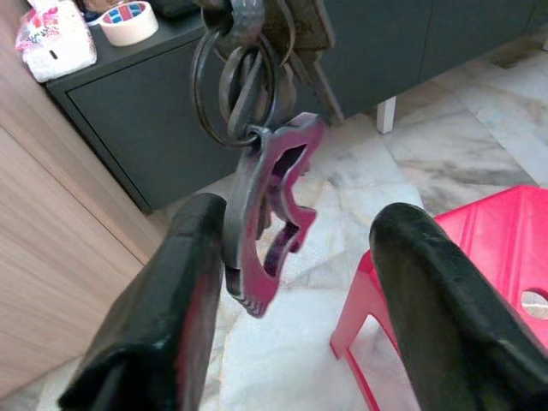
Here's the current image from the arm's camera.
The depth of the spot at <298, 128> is 0.104 m.
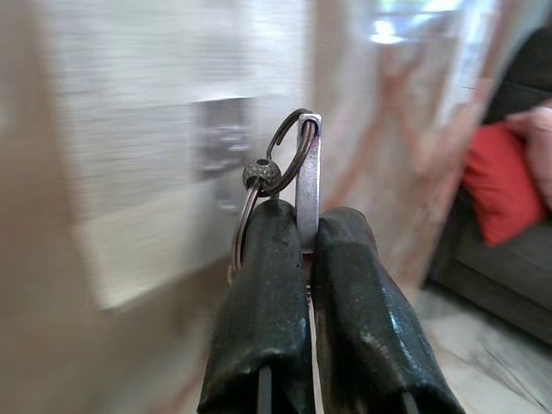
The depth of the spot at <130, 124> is 0.092 m.
